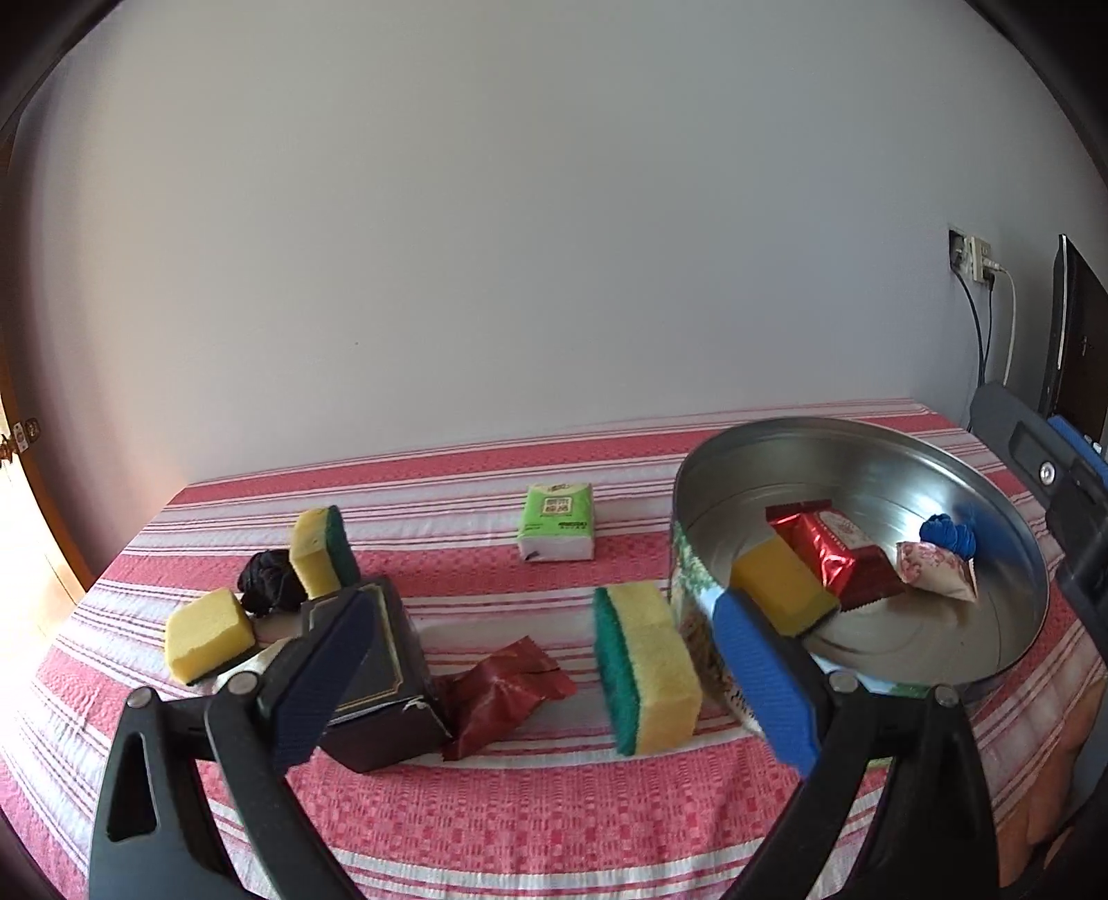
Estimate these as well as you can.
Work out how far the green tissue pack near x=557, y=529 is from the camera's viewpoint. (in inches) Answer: 10.9 inches.
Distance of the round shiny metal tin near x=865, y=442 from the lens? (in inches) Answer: 11.1 inches.
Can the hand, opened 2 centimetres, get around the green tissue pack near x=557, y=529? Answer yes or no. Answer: No.
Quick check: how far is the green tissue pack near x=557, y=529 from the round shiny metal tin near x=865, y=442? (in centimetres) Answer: 26.5 centimetres.
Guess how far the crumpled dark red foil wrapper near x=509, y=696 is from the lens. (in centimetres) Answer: 16.6 centimetres.
